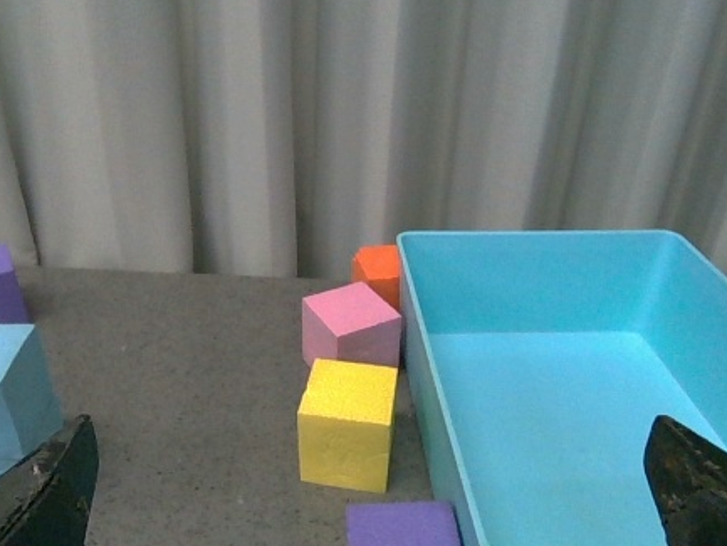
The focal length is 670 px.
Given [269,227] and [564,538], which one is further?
[269,227]

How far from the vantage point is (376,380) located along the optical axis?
1.495ft

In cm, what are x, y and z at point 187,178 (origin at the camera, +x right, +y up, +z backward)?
(-18.2, 9.7, -67.7)

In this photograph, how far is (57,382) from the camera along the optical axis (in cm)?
53.3

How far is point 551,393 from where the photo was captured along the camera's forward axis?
553 mm

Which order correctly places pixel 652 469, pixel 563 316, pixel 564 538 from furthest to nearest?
1. pixel 563 316
2. pixel 564 538
3. pixel 652 469

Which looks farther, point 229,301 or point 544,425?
point 229,301

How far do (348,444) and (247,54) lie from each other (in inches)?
14.18

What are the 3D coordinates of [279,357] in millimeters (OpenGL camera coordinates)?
(-74, -73, -580)

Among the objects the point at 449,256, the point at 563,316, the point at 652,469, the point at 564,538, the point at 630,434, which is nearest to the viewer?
the point at 652,469

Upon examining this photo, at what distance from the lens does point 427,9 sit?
0.619 m

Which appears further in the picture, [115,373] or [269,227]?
[269,227]

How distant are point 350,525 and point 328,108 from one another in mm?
432

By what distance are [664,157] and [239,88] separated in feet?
1.310

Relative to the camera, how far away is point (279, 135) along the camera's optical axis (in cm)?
63.5

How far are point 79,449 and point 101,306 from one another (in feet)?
1.929

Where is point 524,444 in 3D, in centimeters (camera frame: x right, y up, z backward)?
(11.7, -12.5, -49.7)

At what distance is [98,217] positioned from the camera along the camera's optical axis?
2.201 feet

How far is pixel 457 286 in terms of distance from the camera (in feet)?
1.978

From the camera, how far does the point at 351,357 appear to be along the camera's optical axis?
1.720ft

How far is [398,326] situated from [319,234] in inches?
9.13

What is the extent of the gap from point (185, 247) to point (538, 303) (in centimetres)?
36.1

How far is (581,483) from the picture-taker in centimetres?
46.9
